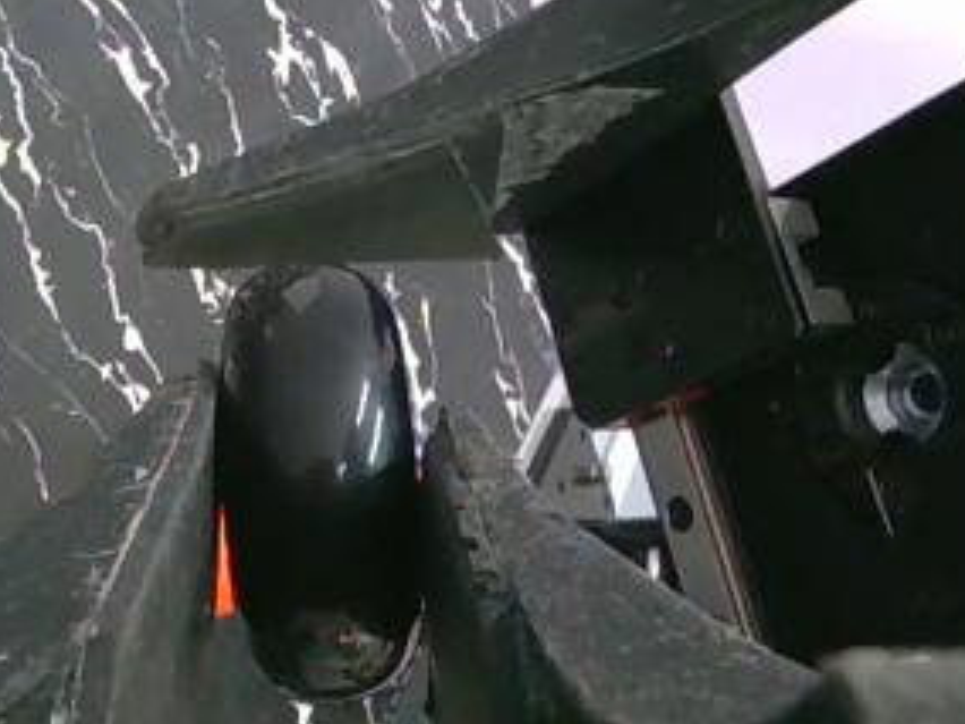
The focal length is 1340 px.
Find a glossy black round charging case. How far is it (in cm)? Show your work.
Pixel: (317, 484)
Edges: (317, 270), (317, 698)
Size in the image = 698 - 270 = 428 px
Physical size ≈ 4.4 cm
Distance = focal length × physical size / size in the image = 1340 × 4.4 / 428 = 13.8 cm
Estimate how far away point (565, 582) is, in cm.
9.2
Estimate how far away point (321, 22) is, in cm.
50.1
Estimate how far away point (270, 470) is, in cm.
13.0
